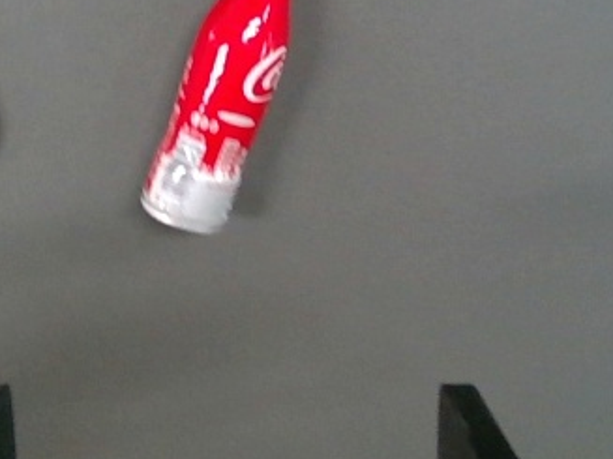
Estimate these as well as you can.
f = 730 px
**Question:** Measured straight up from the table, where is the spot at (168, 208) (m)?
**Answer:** 0.051 m

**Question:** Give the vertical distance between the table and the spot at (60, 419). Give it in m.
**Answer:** 0.000 m

